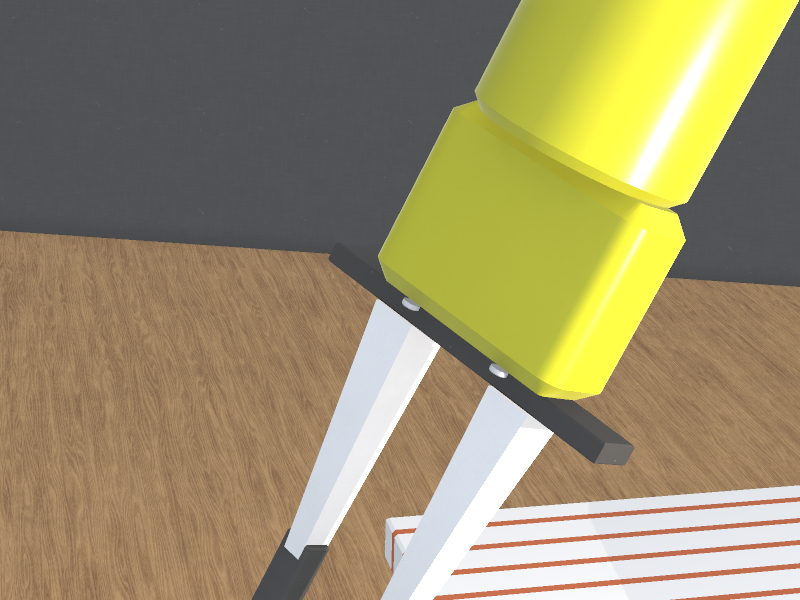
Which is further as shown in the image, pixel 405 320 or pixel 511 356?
pixel 405 320

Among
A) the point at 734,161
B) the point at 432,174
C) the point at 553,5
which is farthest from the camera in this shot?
the point at 734,161

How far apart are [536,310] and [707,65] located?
0.072m

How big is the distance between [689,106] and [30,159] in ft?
13.482

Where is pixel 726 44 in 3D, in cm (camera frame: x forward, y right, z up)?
(41.4, 7.7, 6.0)

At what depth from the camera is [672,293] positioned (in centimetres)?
414.7

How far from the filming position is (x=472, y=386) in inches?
140.59

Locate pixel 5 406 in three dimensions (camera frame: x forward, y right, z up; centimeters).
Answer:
(341.2, -76.7, -20.7)

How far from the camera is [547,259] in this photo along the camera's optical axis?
1.422ft

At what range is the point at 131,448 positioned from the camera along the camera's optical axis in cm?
324.4

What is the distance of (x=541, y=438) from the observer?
1.477ft

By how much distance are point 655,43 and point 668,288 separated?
3815 mm

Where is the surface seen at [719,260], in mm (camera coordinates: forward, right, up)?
(4224, 769, 95)

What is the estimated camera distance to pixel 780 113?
4087 mm

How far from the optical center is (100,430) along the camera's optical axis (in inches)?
130.57

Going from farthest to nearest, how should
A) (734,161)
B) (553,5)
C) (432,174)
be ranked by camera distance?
(734,161) > (432,174) > (553,5)

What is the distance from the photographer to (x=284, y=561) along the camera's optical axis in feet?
1.600

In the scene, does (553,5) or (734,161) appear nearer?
(553,5)

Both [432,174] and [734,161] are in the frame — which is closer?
[432,174]

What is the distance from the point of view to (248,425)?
3357mm

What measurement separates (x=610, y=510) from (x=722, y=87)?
0.743 m

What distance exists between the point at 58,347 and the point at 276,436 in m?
0.653

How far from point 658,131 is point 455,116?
0.062 m
